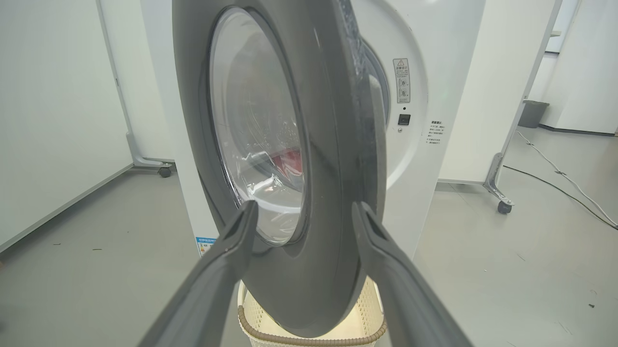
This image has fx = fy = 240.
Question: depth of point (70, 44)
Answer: 810 millimetres

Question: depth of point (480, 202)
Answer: 1110 millimetres

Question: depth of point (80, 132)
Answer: 895 millimetres

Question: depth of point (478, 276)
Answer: 702 millimetres

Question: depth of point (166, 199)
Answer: 1033 millimetres

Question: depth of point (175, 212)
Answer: 941 millimetres

